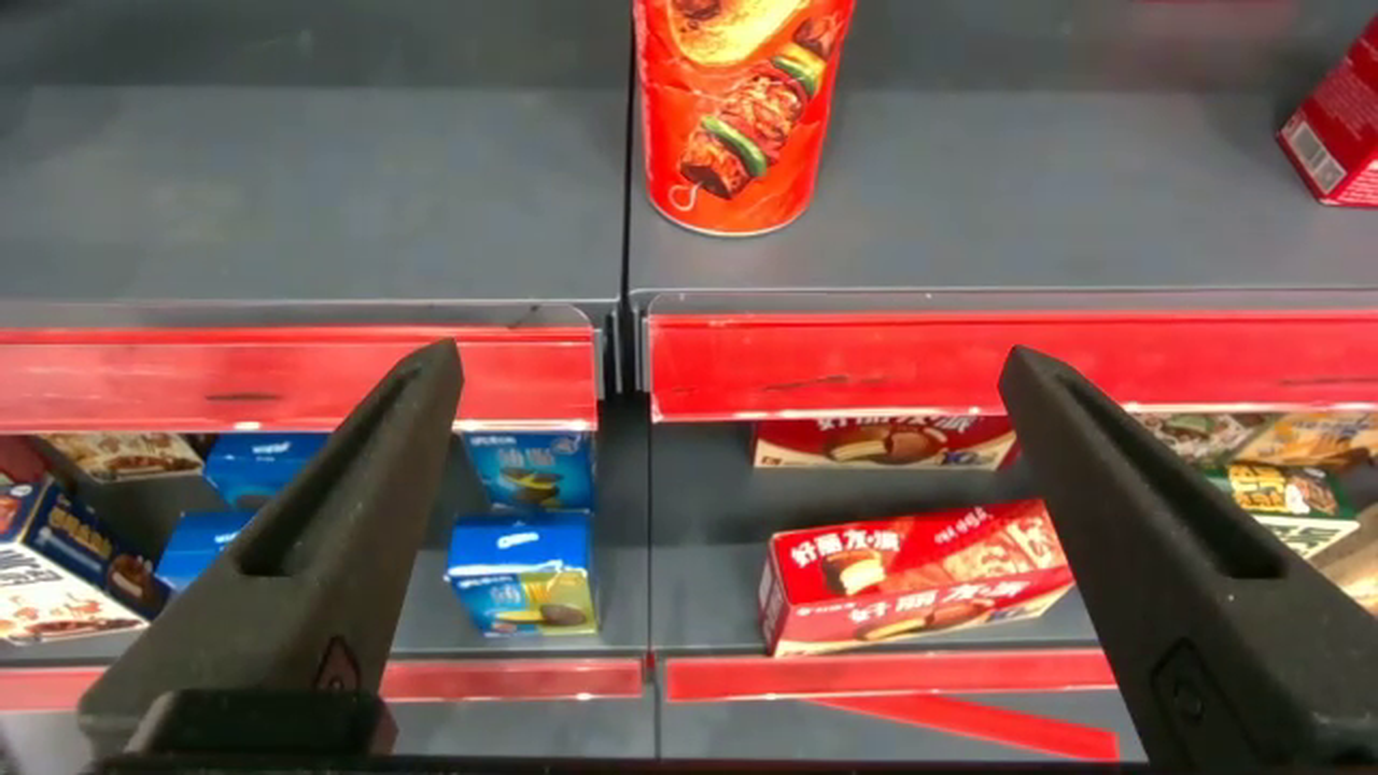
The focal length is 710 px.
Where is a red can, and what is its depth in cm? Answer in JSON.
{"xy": [739, 57], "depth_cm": 21.1}
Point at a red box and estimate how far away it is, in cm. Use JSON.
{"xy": [907, 578], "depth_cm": 49.7}
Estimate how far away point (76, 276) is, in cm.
25.5
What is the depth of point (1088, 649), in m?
0.57
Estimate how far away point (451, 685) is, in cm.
57.3
